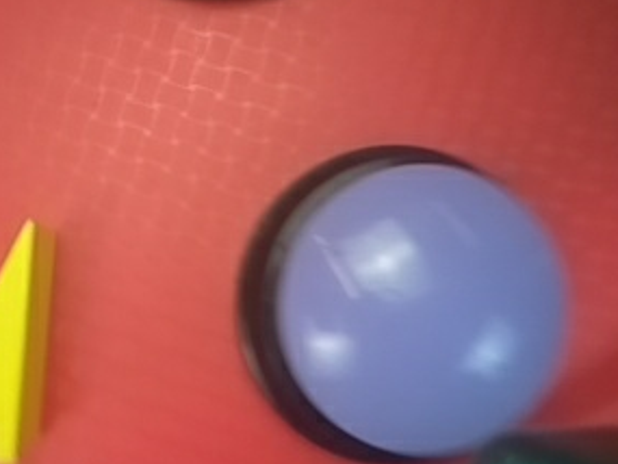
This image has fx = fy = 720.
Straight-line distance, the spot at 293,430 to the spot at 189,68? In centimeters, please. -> roughly 12.5cm
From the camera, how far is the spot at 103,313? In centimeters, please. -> roughly 23.0cm
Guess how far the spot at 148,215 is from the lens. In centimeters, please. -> roughly 23.5cm
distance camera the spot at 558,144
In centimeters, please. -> roughly 25.6cm
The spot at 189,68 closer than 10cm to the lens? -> no
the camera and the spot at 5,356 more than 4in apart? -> yes
